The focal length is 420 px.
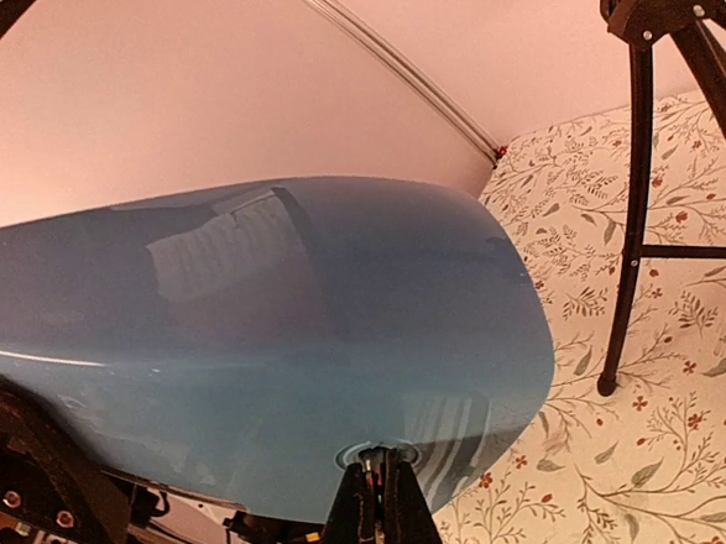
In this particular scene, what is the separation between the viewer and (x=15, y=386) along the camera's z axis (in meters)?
0.083

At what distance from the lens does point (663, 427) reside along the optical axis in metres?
0.269

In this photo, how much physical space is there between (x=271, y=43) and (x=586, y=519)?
83.4 centimetres

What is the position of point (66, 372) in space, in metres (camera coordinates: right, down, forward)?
(-0.067, 0.023, 0.078)

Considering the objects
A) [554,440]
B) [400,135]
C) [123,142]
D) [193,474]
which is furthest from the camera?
[400,135]

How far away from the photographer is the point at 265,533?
1.497 feet

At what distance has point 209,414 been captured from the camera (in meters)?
0.082

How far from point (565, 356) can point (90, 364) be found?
43.5cm

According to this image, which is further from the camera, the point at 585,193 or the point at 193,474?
the point at 585,193

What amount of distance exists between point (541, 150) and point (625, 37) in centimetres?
56.9

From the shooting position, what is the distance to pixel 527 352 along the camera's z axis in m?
0.087

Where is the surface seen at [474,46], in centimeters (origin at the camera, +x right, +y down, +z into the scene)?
(19.1, -38.9, 63.9)

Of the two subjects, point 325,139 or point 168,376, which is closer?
point 168,376

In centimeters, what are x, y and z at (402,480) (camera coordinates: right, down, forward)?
(0.8, 4.4, 8.2)

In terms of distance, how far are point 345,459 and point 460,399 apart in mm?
32

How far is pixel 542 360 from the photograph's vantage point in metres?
0.088

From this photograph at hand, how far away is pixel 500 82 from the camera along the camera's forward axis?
680 millimetres

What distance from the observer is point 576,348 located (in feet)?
1.314

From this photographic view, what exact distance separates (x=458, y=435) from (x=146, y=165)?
689 millimetres

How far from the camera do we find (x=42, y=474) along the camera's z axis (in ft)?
0.298

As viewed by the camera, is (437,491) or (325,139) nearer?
(437,491)

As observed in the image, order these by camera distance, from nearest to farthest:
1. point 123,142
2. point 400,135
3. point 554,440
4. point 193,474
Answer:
point 193,474
point 554,440
point 123,142
point 400,135

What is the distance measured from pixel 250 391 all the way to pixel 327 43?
0.802 m
